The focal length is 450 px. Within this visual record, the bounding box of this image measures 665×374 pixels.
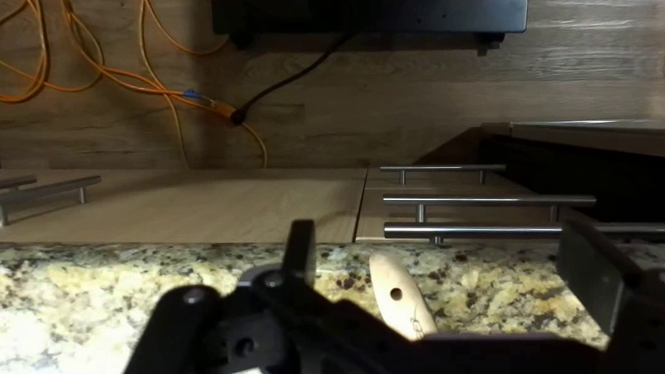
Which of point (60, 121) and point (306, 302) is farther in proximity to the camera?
point (60, 121)

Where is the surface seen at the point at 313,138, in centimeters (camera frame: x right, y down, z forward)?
(-4.8, -12.7, 118.1)

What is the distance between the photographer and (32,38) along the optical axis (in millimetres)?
1212

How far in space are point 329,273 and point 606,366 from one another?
0.174 metres

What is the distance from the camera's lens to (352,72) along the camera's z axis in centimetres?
115.1

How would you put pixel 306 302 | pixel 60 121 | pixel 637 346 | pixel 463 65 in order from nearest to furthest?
pixel 637 346
pixel 306 302
pixel 463 65
pixel 60 121

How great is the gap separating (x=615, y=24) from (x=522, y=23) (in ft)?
0.828

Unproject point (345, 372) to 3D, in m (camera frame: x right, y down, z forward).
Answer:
(0.002, 0.035, 0.085)

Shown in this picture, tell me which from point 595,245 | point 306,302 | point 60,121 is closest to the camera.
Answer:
point 306,302

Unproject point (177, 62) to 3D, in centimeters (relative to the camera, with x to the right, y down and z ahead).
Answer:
(-39.5, -31.9, 118.3)

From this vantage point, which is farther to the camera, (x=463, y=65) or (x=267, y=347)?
(x=463, y=65)

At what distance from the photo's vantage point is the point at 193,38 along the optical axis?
3.842 feet

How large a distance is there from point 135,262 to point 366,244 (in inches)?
4.99

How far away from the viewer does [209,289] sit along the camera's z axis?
0.367ft

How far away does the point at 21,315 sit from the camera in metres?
0.259

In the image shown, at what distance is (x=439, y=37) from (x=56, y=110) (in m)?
1.013

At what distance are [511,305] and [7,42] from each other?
142.7 cm

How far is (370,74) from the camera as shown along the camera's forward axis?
1.147m

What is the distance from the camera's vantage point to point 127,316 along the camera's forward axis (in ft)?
0.832

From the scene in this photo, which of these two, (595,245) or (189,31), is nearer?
(595,245)

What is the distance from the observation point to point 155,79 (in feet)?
3.919

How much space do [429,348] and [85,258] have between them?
0.762 ft

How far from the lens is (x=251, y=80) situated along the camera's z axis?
1173 mm
